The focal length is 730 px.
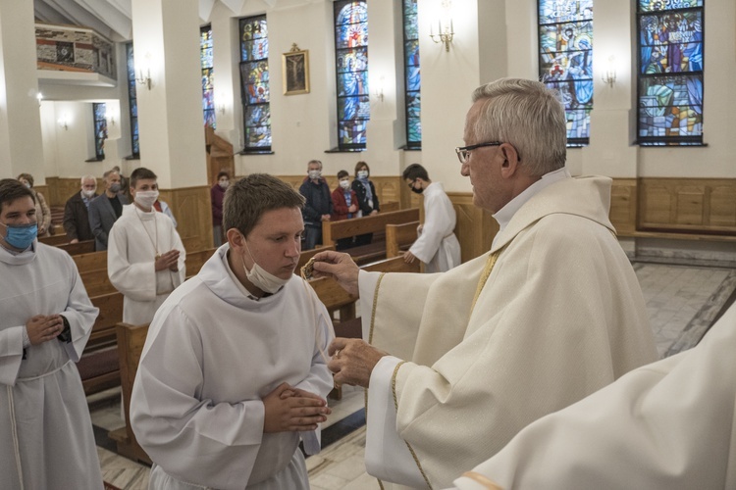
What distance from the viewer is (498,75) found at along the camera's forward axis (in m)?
8.86

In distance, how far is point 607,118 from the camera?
41.1ft

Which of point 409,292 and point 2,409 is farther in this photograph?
point 2,409

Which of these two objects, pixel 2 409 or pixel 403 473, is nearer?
pixel 403 473

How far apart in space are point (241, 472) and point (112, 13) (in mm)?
20156

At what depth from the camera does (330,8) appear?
1638 cm

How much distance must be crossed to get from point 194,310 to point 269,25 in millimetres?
15738

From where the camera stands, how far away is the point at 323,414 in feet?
8.09

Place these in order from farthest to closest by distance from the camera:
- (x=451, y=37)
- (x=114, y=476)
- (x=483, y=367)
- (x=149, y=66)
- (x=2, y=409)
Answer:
(x=149, y=66) > (x=451, y=37) > (x=114, y=476) > (x=2, y=409) > (x=483, y=367)

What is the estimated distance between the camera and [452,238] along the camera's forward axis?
8562mm

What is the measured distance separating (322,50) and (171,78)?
6181mm

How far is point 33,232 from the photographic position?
11.4 feet

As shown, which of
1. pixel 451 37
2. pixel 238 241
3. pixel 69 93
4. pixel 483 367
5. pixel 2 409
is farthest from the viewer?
pixel 69 93

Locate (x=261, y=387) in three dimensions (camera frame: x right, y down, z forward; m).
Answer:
(-0.36, 0.48, 2.47)

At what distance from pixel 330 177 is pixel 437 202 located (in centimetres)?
854

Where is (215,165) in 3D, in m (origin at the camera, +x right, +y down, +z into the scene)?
(-3.72, -1.95, 17.75)

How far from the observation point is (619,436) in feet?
3.06

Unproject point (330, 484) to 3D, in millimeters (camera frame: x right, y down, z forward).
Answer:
(-225, 1430, 4340)

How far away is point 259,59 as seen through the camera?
1767cm

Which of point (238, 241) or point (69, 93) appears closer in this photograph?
point (238, 241)

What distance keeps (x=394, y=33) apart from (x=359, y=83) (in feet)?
5.40

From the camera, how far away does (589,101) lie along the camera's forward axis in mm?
13352

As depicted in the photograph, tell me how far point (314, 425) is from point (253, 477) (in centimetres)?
28
